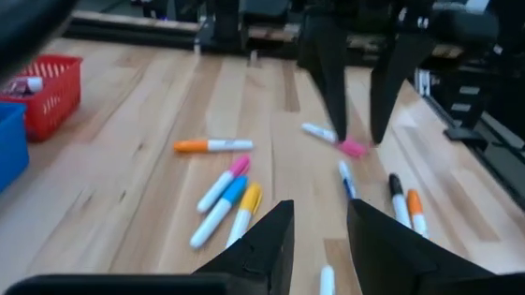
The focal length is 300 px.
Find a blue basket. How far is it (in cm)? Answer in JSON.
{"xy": [11, 158], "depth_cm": 26.3}
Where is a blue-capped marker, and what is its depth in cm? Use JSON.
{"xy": [232, 195], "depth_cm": 27.7}
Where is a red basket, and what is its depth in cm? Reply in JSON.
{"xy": [53, 103], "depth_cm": 31.9}
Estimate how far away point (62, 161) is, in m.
0.299
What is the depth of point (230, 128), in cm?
38.5
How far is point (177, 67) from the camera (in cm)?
51.1
